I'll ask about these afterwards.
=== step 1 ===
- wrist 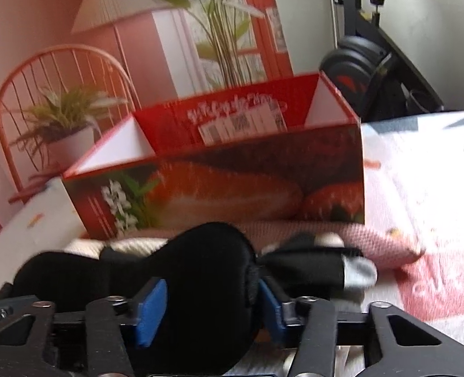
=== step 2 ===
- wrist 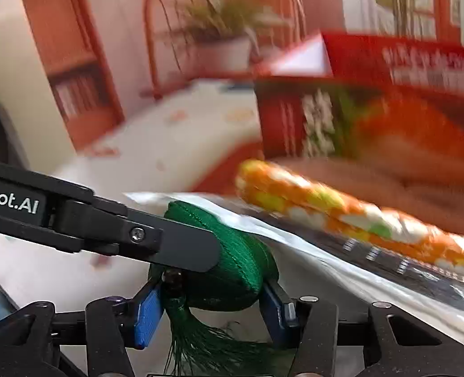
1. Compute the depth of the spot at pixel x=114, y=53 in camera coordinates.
Roughly 87.9 cm
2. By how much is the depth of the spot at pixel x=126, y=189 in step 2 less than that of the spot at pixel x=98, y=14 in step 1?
37.5 cm
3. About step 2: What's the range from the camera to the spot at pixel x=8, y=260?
Roughly 33.7 cm
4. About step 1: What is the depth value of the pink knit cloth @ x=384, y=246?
Roughly 28.5 cm
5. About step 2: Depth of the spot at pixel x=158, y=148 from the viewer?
Roughly 50.9 cm
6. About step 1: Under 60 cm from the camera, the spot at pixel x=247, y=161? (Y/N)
Y
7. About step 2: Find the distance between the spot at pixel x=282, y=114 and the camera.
Roughly 31.1 cm
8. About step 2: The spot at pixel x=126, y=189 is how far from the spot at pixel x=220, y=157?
Roughly 13.1 cm
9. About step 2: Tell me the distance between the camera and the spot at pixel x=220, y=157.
Roughly 45.2 cm
